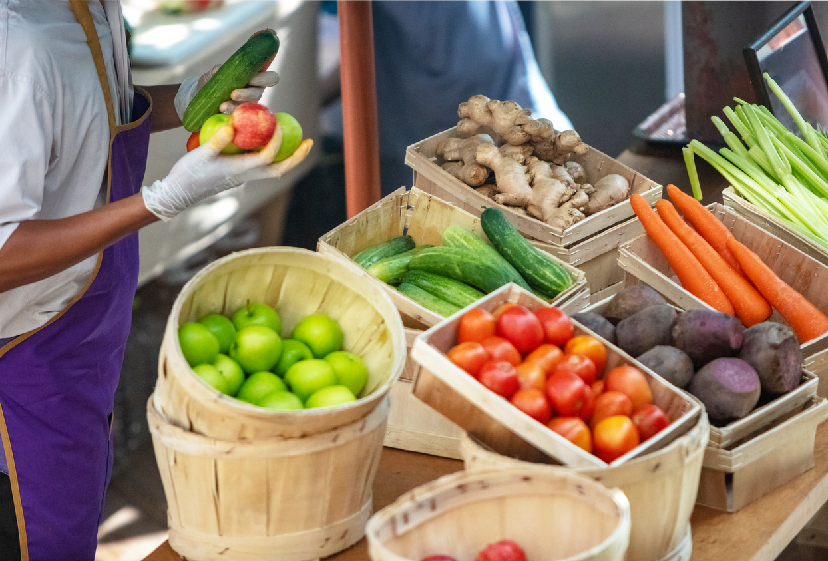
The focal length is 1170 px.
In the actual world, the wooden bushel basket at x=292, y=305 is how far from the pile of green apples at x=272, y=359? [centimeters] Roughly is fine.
approx. 13 cm
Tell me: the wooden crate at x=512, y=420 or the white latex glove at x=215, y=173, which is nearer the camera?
the wooden crate
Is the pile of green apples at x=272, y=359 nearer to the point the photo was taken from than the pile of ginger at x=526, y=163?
yes
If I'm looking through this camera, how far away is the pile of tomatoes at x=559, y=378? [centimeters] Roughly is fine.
approx. 151 cm
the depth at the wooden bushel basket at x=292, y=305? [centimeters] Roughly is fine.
approx. 167 cm
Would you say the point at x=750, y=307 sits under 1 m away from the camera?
no
